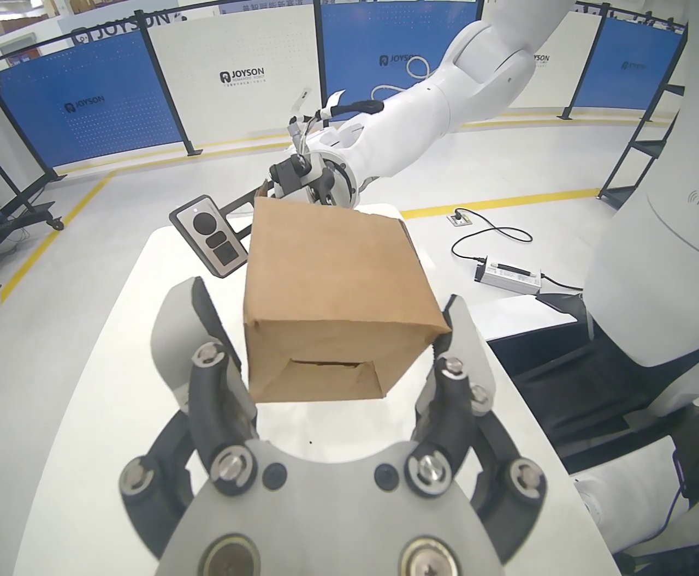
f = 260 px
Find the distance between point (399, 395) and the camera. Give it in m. 0.333 m.
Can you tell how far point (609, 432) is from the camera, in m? Close to 0.587 m.
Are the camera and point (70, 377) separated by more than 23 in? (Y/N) Y
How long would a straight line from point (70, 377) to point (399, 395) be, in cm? They're about 140.1 cm apart.
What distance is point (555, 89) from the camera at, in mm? About 2696 mm from the camera.
